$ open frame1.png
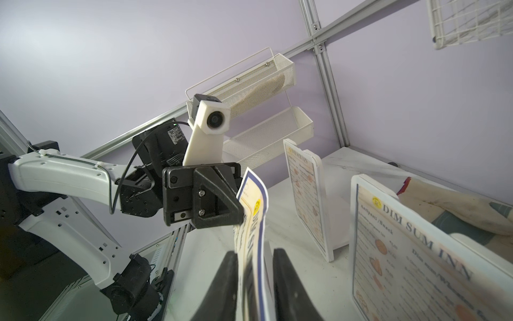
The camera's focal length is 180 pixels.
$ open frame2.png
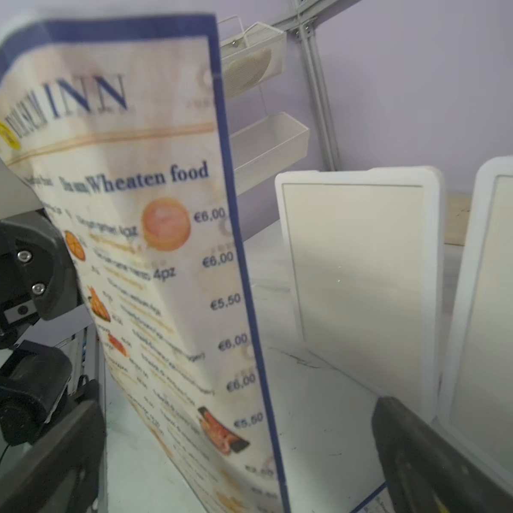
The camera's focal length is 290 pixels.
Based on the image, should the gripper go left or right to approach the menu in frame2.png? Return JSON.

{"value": "left"}

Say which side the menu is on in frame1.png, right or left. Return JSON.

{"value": "right"}

